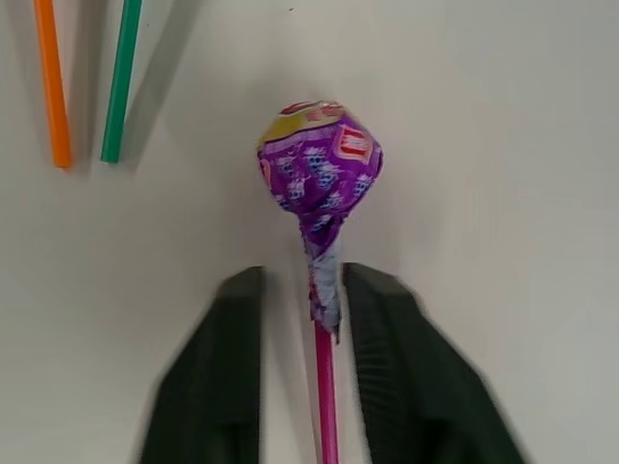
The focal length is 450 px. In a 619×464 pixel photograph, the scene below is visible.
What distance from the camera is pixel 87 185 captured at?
96 millimetres

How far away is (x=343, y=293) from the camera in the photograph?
0.323ft

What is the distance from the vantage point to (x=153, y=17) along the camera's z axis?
97 mm

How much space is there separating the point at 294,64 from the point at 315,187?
3.5 centimetres

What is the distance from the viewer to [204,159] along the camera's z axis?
0.328 ft

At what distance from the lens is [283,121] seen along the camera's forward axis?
0.287 ft

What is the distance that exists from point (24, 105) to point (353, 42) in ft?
0.244

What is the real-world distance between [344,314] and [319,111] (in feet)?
0.158

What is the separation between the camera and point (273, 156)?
8.4 cm

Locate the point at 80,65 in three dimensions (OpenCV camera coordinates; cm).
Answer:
(-5.0, -3.6, 9.5)

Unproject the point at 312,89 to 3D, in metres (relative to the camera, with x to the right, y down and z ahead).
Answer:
(0.001, -0.032, 0.103)

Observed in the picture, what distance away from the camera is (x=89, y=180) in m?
0.096

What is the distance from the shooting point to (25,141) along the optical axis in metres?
0.094

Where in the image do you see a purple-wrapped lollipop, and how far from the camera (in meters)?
[320, 174], 0.083 meters

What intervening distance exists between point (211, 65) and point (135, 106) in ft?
0.063
